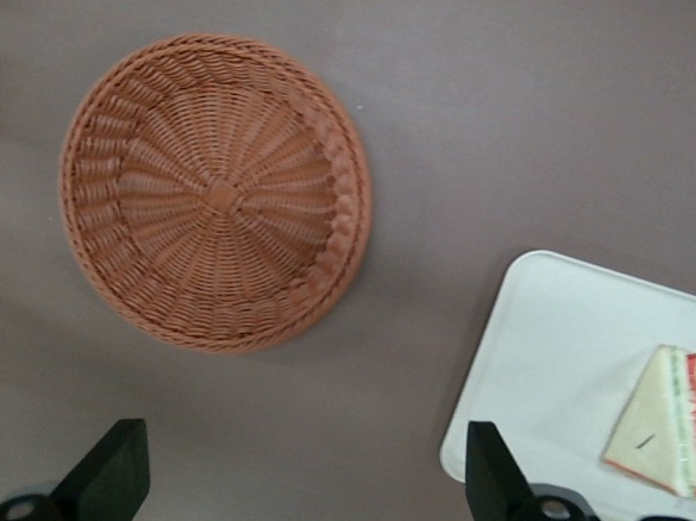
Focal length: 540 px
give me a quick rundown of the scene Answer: A round brown wicker basket sits at the upper left on a plain gray surface, and it's empty. At the lower right there's a white tray with a wedge-shaped sandwich on it, partly cut off by the frame. Two dark gripper fingers poke in from the bottom edge.
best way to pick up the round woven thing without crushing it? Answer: Grip the rim gently
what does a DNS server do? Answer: Turns domain names into IP addresses
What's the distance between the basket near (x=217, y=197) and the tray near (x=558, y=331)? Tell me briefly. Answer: They're about 0.371 m apart.
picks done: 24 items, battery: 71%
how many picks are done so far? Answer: 24 items
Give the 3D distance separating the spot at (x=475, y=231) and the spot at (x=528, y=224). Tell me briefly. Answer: Somewhere around 0.053 m.
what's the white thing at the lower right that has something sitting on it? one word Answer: Tray
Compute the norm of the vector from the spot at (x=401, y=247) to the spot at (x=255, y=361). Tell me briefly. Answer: About 0.199 m.
